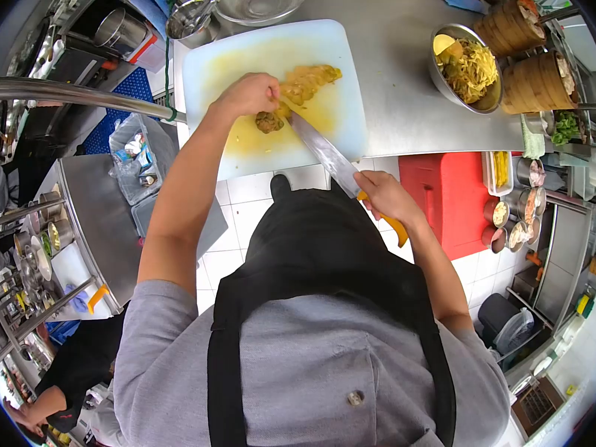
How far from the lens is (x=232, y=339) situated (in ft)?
0.586

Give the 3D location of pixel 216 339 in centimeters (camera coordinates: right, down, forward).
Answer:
(-7.3, 10.5, 17.8)

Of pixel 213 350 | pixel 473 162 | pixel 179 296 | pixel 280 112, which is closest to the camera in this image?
pixel 213 350

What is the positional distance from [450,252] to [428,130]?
673 mm

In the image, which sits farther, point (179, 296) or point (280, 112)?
point (280, 112)

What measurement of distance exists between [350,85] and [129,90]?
1.762 meters

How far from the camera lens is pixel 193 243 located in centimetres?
30.4

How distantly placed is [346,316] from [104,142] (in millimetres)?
2130

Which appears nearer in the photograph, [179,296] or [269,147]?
[179,296]

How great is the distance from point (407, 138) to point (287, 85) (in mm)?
295

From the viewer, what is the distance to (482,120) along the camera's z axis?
16.90 inches

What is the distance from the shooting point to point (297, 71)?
0.403m

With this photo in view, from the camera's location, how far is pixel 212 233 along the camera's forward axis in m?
1.190

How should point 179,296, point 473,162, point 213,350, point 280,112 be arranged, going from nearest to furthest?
point 213,350, point 179,296, point 280,112, point 473,162

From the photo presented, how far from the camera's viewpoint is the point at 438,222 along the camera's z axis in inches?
33.51

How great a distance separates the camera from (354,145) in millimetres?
459

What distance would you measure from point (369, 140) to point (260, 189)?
0.936 meters

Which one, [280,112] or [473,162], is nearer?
[280,112]

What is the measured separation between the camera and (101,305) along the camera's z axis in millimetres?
590

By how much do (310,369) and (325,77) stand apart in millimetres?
485

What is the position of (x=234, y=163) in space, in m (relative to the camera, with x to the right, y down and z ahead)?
(-0.137, -0.129, 0.473)

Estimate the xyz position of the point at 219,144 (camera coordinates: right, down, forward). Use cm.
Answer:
(-11.8, -11.9, 31.7)

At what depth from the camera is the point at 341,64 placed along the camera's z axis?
396 millimetres
